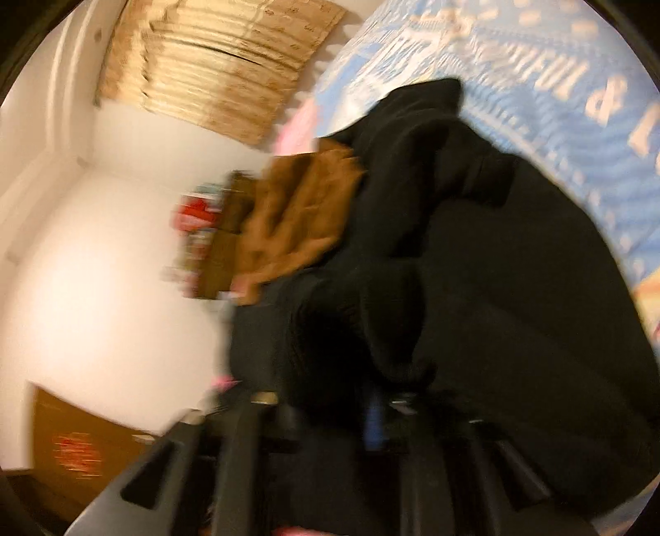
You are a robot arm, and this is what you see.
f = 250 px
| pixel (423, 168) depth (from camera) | 0.132 m |
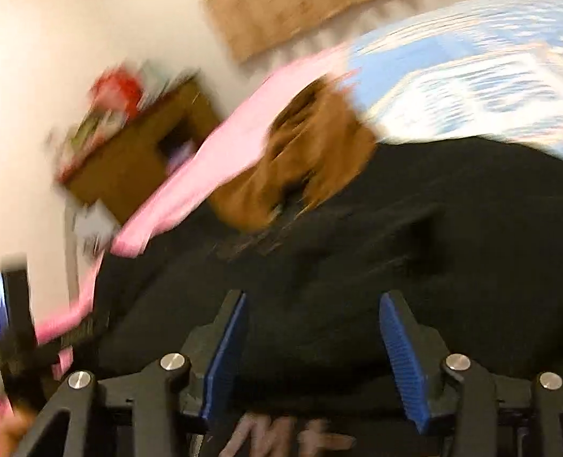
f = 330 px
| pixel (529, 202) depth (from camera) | 0.141 m |
